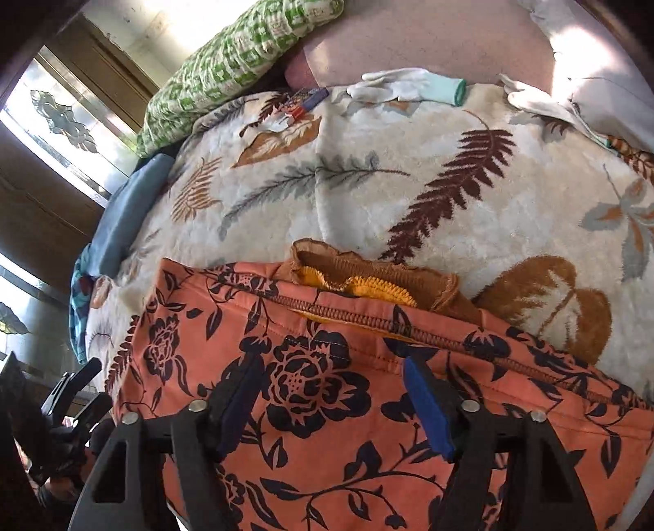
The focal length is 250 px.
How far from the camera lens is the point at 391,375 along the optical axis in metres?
0.13

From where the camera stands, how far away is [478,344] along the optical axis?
0.12 metres

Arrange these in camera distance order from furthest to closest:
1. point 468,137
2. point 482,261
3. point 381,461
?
point 468,137 > point 482,261 > point 381,461

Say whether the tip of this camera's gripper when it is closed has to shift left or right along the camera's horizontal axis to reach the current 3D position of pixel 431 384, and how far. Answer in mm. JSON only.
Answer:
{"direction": "right", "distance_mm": 36}

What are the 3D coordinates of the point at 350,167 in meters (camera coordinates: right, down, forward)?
(0.018, -0.128, 0.250)

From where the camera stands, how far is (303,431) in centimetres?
12.3

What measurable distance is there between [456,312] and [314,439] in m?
0.11

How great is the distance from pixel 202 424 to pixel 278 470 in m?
0.08

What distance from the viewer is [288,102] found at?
377mm

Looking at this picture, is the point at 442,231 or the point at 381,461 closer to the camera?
the point at 381,461

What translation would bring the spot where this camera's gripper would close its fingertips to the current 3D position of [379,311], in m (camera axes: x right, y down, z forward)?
(0.026, -0.021, 0.018)

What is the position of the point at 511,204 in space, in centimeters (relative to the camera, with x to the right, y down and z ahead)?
(15.3, -7.0, 16.8)

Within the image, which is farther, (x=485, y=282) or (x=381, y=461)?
(x=485, y=282)

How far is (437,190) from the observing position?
0.20 meters

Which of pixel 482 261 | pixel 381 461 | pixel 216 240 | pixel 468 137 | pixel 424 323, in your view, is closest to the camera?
pixel 381 461

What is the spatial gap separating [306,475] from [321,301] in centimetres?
11.0

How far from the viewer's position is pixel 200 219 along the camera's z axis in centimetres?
32.9

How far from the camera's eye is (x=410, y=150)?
230 millimetres

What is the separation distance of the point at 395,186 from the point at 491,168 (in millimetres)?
99

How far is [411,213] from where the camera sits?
0.654 ft

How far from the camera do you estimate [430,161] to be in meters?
0.21

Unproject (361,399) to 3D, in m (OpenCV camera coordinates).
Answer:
(0.015, 0.061, 0.124)

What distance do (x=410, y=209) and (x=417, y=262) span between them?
0.05 m

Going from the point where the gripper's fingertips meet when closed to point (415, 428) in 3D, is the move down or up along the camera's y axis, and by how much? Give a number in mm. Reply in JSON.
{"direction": "down", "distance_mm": 36}

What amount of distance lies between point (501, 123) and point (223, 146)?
18.77 inches

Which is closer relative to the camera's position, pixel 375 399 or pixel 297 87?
pixel 375 399

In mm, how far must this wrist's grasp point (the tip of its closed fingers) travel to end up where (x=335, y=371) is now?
16
